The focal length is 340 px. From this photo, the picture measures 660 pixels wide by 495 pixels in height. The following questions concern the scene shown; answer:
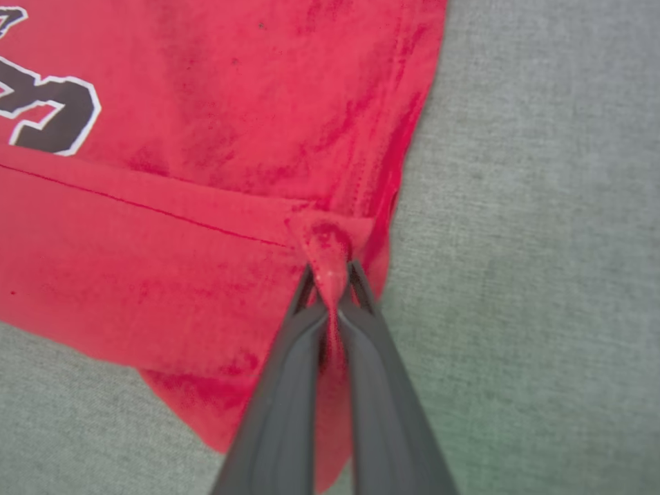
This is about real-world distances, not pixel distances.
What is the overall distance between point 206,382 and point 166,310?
30 millimetres

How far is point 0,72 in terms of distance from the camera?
0.157 metres

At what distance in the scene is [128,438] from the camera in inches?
4.73

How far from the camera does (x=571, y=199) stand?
111 mm

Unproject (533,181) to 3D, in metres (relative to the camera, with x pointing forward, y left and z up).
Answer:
(0.114, -0.069, 0.022)

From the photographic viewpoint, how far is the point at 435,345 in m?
0.109

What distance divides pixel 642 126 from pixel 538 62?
42 millimetres

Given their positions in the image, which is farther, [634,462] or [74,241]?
[74,241]

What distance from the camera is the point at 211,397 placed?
116mm

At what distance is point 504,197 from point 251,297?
0.093m

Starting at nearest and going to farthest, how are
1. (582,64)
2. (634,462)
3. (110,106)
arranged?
(634,462) < (582,64) < (110,106)

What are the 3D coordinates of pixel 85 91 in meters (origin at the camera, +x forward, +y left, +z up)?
(0.148, 0.111, 0.071)

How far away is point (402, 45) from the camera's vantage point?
0.125m

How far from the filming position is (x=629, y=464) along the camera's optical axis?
96mm

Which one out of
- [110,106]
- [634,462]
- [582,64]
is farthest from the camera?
[110,106]

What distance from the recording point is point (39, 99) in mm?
150

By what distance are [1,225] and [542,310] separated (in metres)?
0.215

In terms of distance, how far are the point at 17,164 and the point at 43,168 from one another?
0.051 ft

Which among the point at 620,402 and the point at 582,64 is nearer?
the point at 620,402

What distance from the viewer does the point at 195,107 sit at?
0.135m

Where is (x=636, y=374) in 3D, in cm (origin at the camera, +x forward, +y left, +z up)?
(9.9, -9.3, -3.9)

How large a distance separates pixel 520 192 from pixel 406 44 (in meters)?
0.068
